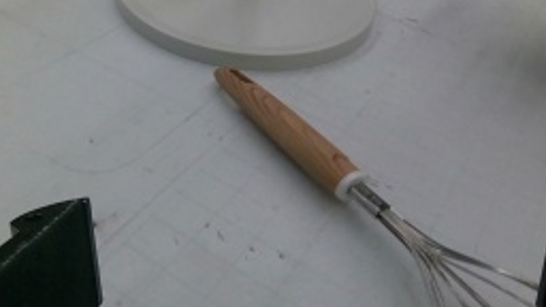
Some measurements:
Query: With y pointing up, when moving the mouse from the whisk to the handle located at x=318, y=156, is the vertical offset negative or positive?
Result: Positive.
Query: Which way should the whisk slide to get closer to the centre of the photo, left or right?
Result: Left.
Query: If you crop this photo from the bottom edge upward, is the handle the last of the two to be cut away, compared with the whisk?
Result: Yes.
Query: If the wrist camera were rolled a full turn about its viewing axis before the shot, which side of the handle would the whisk appear on, left or right?
Result: Right.
